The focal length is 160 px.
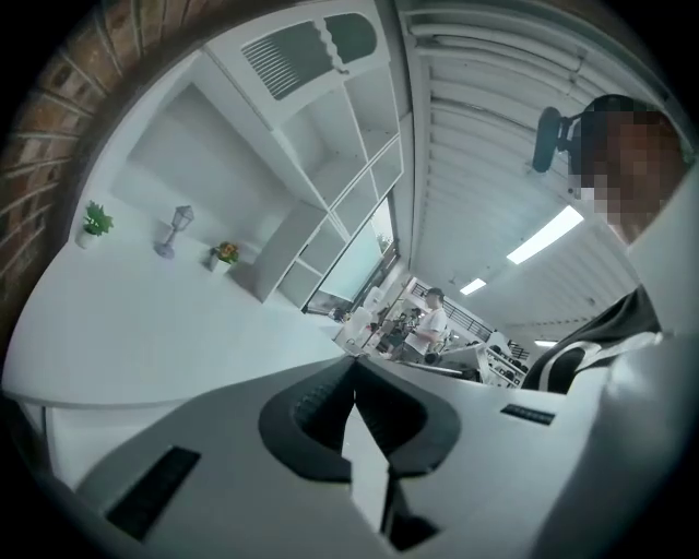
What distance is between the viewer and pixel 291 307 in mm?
900

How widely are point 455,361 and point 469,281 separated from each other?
420.2cm

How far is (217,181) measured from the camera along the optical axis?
0.500 m

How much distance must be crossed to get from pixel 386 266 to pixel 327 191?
11.586ft

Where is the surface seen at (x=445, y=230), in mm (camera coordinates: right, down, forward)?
(1707, -889, 2726)

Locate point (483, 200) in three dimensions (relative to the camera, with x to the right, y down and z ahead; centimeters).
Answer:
(172.1, -103.7, 170.3)

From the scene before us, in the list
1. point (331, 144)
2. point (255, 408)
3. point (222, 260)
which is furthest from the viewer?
point (331, 144)

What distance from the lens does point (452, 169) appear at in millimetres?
1649

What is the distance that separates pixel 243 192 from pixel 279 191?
0.631 ft

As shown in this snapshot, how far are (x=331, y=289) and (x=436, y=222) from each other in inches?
86.46

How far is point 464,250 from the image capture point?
109.63 inches

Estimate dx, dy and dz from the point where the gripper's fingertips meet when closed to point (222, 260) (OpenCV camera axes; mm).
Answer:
(-539, -131, 465)

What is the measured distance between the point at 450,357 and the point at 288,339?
0.539 m

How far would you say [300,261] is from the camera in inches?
29.81

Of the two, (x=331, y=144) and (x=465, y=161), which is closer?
(x=331, y=144)

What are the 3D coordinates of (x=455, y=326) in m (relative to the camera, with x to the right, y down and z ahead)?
(3.053, 1.400, 4.276)

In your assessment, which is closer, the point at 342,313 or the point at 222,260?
the point at 222,260

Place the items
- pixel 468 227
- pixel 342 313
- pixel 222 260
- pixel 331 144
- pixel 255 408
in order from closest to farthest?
pixel 255 408 → pixel 222 260 → pixel 331 144 → pixel 468 227 → pixel 342 313

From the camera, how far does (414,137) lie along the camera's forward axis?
1.370 m

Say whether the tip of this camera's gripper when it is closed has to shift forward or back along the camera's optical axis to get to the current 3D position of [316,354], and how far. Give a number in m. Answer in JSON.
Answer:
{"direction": "forward", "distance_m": 0.498}

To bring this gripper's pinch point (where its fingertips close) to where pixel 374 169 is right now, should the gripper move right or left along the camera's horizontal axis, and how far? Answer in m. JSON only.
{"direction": "right", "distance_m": 0.150}

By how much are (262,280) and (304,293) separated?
0.276m

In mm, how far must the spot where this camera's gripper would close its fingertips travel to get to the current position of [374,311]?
2871

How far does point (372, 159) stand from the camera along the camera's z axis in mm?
717

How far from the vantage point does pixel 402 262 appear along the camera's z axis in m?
4.436

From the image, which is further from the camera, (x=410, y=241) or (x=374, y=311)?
(x=410, y=241)

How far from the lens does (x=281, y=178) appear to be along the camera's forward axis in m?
0.651
